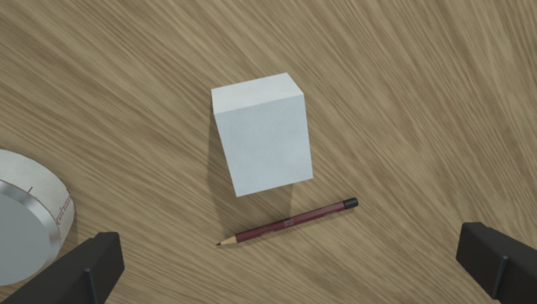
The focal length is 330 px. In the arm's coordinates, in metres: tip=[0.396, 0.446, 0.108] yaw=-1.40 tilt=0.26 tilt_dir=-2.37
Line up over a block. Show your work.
Block: at (263, 133)
Spot straight below the gripper: (254, 131)
Offset right in the picture ≈ 0.005 m
Offset up in the picture ≈ -0.002 m
Picture right, in the arm's axes = (cos(yaw), sin(yaw)) = (cos(-1.40), sin(-1.40)) = (0.170, -0.985)
Picture up, in the arm's axes = (-sin(yaw), cos(yaw)) = (0.985, 0.170)
Move = offset right × picture right + offset up × picture up = 0.005 × (0.170, -0.985) + (-0.002) × (0.985, 0.170) = (-0.001, -0.005) m
New position = tip + move = (0.396, 0.446) + (-0.001, -0.005) = (0.395, 0.441) m
Distance to move = √((-0.001)² + (-0.005)²) = 0.005 m
Already lined up (within 0.02 m)? 0.005 < 0.02, so yes
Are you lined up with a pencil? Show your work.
Pencil: at (291, 221)
Spot straight below the gripper: (254, 131)
Offset right in the picture ≈ 0.032 m
Offset up in the picture ≈ -0.098 m
Picture right, in the arm's axes = (cos(yaw), sin(yaw)) = (cos(-1.40), sin(-1.40)) = (0.170, -0.985)
Picture up, in the arm's axes = (-sin(yaw), cos(yaw)) = (0.985, 0.170)
Move = offset right × picture right + offset up × picture up = 0.032 × (0.170, -0.985) + (-0.098) × (0.985, 0.170) = (-0.091, -0.048) m
New position = tip + move = (0.396, 0.446) + (-0.091, -0.048) = (0.305, 0.398) m
Distance to move = √((-0.091)² + (-0.048)²) = 0.103 m
Lined up (within 0.02 m)? 0.103 ≥ 0.02, so no
